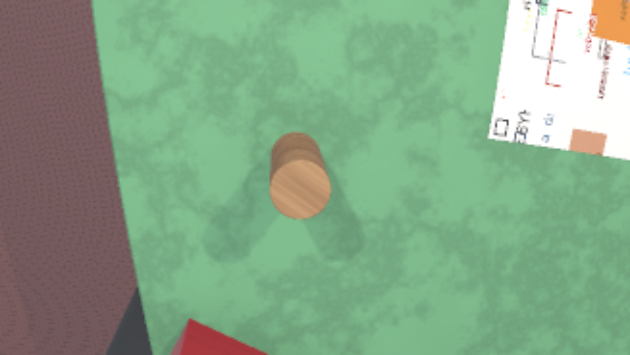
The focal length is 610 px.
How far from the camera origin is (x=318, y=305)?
0.457 m

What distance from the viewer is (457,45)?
0.411 meters

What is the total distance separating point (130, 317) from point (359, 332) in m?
0.305

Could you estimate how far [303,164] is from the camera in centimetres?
34.2

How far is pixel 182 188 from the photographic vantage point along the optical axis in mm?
426

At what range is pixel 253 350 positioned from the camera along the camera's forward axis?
0.458 meters

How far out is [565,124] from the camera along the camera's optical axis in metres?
0.430

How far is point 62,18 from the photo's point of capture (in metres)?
0.965

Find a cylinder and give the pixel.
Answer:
[297, 176]

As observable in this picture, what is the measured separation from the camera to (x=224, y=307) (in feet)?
1.486

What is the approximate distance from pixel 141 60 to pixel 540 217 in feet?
1.033

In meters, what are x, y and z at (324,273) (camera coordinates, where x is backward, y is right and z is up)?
(-0.450, 0.007, -0.071)

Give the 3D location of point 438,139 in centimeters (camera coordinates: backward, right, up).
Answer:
(-42.8, 8.8, 2.7)
